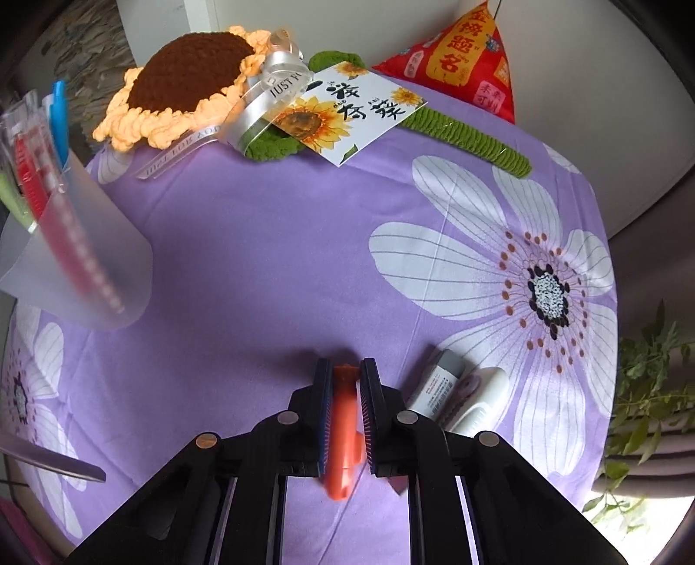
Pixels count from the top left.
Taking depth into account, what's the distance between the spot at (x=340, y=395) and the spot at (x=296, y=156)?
Roughly 6.2 inches.

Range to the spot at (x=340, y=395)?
Roughly 4.5 inches.

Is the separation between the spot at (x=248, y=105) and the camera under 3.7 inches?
No.

